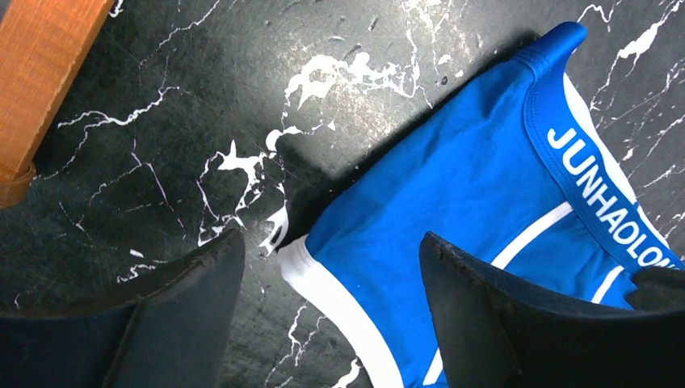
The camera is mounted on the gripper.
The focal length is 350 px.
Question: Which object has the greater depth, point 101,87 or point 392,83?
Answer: point 392,83

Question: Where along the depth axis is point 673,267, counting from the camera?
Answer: 261 mm

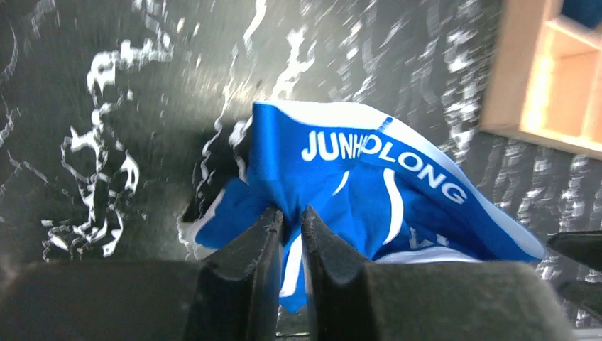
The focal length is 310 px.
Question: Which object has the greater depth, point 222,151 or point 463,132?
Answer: point 463,132

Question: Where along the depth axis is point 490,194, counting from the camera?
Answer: 387 mm

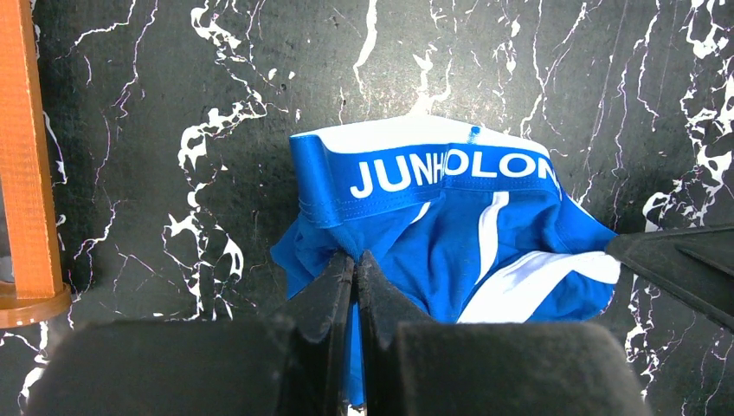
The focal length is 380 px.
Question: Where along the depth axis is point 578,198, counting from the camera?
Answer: 261 mm

